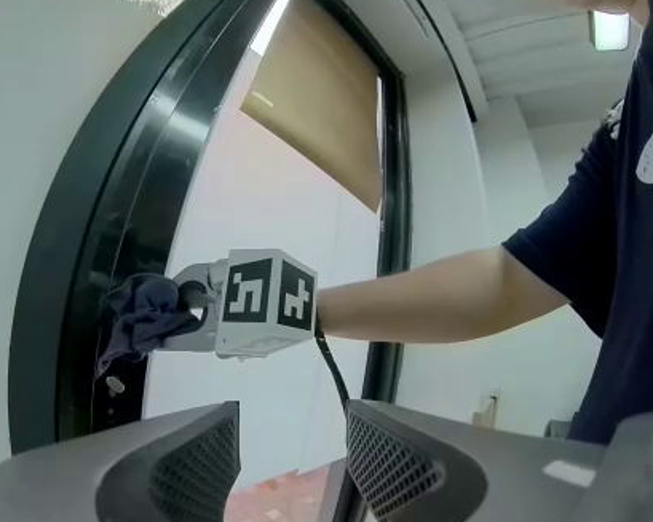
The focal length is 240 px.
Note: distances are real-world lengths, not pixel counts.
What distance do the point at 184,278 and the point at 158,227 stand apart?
15.8 cm

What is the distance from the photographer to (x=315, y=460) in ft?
1.767

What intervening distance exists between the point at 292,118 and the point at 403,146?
631 mm

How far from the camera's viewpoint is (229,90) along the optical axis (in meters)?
0.458

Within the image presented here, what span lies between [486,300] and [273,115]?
0.572m

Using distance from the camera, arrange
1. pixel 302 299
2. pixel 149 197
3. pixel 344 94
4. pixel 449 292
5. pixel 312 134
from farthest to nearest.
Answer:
1. pixel 344 94
2. pixel 312 134
3. pixel 149 197
4. pixel 449 292
5. pixel 302 299

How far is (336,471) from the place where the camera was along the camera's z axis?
0.633 meters

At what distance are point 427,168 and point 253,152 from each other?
77.6 centimetres

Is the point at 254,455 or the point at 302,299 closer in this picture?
the point at 302,299

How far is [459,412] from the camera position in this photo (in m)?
0.669

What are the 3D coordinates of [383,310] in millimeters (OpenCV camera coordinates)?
(59, 49, 242)

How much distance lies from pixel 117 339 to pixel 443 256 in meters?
0.941

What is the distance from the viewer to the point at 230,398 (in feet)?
1.284

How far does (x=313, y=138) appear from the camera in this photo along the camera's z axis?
634mm

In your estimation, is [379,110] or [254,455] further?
[379,110]

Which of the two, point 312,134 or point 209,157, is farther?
point 312,134

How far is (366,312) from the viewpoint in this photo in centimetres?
24.4

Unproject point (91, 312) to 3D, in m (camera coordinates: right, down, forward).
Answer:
(-0.289, 0.056, 0.211)

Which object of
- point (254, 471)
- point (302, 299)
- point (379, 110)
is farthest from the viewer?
point (379, 110)

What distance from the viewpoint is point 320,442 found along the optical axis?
55.8 cm

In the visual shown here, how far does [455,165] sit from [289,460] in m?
1.163

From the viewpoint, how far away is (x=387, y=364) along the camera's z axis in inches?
31.57

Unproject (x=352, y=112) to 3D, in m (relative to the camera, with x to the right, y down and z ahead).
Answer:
(0.099, -0.516, 0.794)
